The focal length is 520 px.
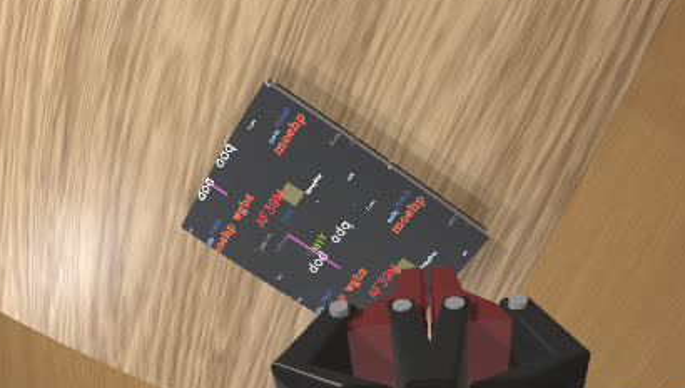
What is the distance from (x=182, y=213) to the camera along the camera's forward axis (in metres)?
0.431

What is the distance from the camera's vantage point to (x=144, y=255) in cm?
45.1

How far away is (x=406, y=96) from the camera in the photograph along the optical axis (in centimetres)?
37.5

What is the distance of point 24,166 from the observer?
1.427ft

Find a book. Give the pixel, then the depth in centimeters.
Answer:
(323, 209), 39.6 centimeters

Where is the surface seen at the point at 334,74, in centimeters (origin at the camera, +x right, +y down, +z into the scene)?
(-0.7, -8.7, 37.6)

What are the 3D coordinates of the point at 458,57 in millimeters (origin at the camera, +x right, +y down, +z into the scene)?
(81, -99, 360)

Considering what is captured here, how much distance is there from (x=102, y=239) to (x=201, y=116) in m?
0.159

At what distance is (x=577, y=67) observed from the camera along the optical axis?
0.350m

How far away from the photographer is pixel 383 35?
362 millimetres

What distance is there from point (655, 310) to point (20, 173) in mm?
1628

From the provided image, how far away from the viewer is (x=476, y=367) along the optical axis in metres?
0.120

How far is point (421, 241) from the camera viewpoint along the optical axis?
39.5 cm
